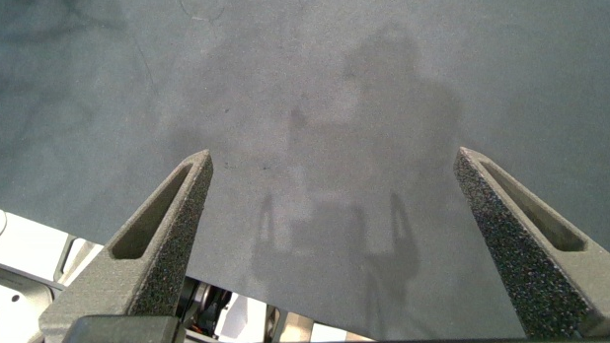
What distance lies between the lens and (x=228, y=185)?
25.7 cm

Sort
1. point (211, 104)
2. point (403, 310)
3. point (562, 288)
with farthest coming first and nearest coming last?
point (211, 104) > point (403, 310) > point (562, 288)

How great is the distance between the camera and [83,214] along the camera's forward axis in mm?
268

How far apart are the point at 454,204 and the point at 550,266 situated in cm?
17.3

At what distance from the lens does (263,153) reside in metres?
0.257

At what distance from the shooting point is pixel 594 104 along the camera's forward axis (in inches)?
9.36

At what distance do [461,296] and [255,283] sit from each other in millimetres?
154

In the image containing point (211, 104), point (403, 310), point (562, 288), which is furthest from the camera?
point (211, 104)

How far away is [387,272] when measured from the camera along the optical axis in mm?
239

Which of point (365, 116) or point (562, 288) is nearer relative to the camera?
point (562, 288)

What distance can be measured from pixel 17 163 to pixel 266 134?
222mm

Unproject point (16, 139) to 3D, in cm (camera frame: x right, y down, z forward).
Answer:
(-25.2, -2.8, 28.0)

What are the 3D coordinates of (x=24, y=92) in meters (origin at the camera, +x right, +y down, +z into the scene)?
(-0.248, -0.070, 0.283)

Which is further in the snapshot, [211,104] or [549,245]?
[211,104]

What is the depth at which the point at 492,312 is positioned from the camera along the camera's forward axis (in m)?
0.229

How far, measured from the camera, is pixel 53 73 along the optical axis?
0.927 feet

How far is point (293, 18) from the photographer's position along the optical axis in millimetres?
265

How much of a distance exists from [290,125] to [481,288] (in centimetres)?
18.8

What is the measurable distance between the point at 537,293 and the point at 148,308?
0.314ft

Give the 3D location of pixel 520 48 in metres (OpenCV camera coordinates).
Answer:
(0.167, -0.095, 0.246)

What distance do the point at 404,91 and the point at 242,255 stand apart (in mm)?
181

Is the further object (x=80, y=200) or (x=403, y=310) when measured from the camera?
(x=80, y=200)

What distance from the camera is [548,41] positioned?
0.803 ft
